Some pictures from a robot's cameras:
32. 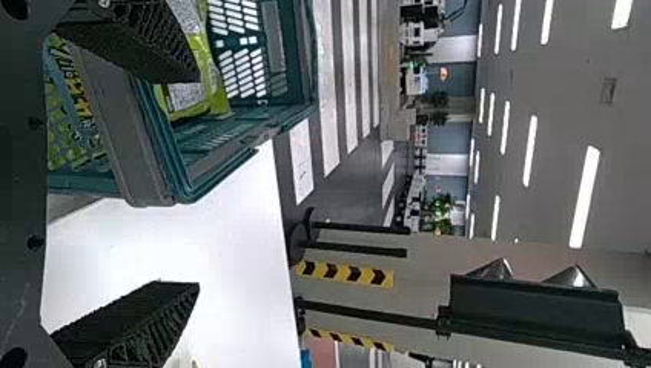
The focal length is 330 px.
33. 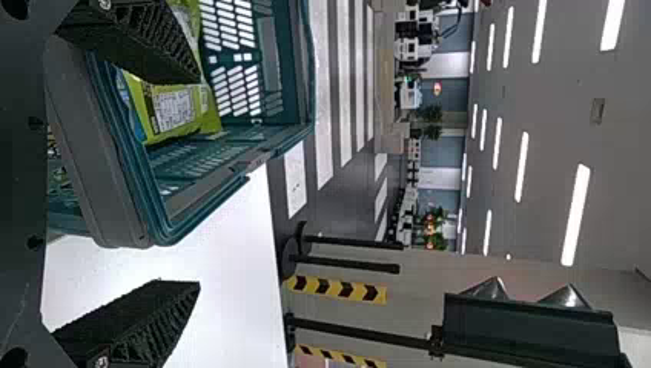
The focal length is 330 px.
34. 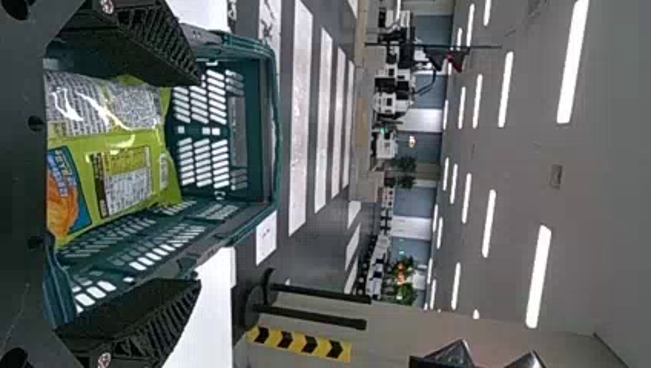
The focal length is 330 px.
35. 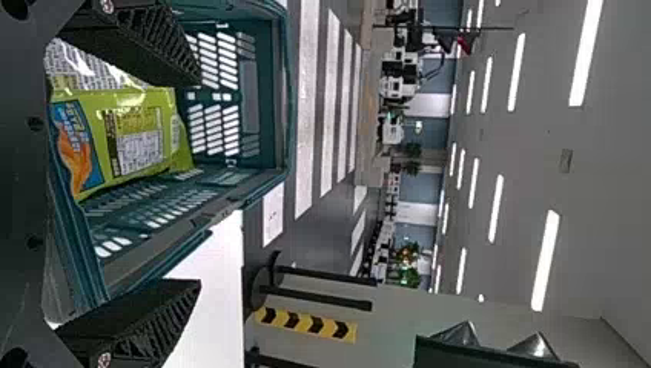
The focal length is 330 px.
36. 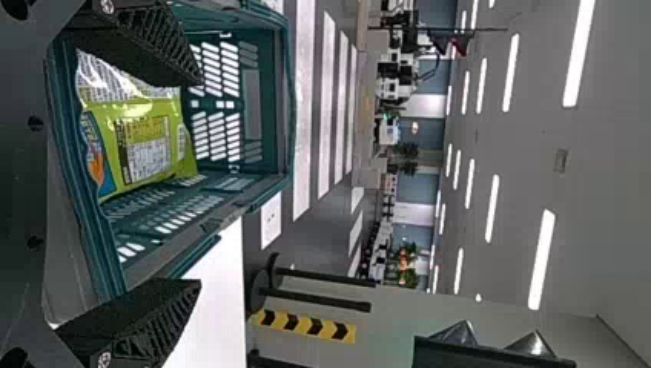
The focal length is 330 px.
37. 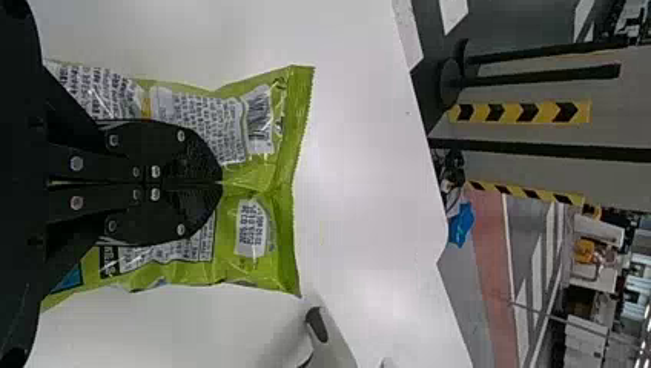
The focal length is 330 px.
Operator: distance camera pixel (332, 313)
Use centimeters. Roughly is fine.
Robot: About 44 cm
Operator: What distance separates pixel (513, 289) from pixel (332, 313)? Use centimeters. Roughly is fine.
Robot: About 514 cm
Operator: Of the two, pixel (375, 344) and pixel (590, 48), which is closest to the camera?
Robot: Pixel (375, 344)
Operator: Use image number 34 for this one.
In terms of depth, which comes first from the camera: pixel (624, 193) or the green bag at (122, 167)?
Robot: The green bag at (122, 167)
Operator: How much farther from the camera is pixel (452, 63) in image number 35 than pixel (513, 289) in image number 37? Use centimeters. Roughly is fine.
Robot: 874 cm
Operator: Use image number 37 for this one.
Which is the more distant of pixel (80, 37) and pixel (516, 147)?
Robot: Pixel (516, 147)
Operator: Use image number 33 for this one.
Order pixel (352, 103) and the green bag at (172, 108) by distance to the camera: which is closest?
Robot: The green bag at (172, 108)
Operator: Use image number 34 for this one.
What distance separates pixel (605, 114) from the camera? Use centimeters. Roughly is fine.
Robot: About 282 cm
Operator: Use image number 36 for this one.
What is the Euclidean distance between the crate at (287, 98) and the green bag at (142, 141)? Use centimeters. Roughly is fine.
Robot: About 18 cm
